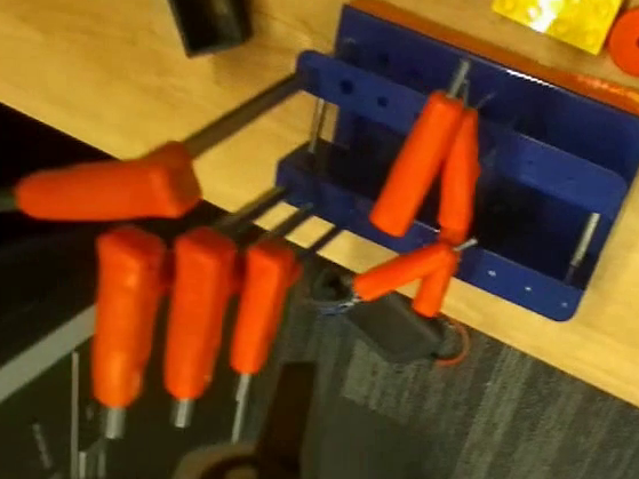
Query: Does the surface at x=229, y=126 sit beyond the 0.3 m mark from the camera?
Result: yes
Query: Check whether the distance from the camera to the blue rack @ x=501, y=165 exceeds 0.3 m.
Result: yes
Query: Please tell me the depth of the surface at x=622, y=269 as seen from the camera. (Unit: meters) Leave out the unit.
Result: 0.509
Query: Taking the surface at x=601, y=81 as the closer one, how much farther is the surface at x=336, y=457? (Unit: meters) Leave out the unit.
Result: 1.508
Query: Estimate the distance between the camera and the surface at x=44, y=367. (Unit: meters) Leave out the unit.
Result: 1.040
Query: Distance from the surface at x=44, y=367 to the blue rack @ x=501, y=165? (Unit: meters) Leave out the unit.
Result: 0.764
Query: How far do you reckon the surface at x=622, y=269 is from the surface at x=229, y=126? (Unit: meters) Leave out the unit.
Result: 0.264
